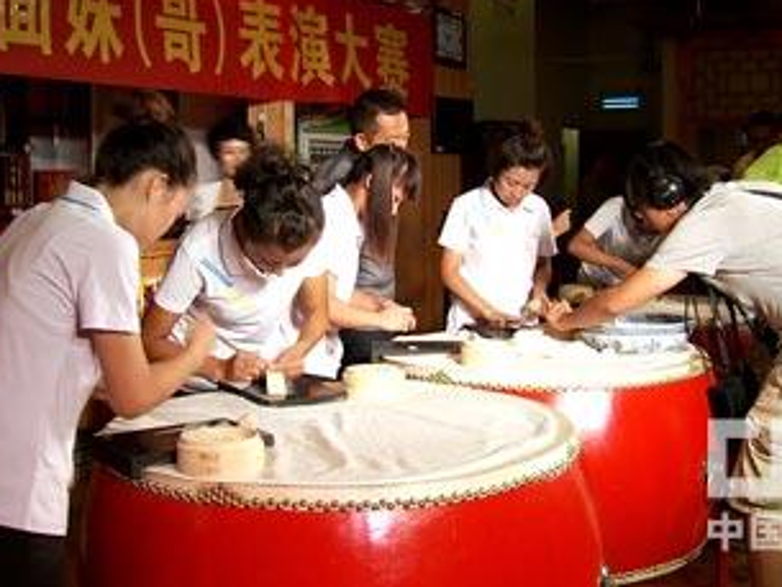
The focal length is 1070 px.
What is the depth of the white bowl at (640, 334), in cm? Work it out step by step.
Edges: (579, 337), (689, 332)
Physical size: about 35.4 cm
Apparent size = sqrt((689 - 579)^2 + (337 - 332)^2) = 110 px
Depth = focal length * physical size / apparent size = 1070 * 35.4 / 110 = 344.3 cm
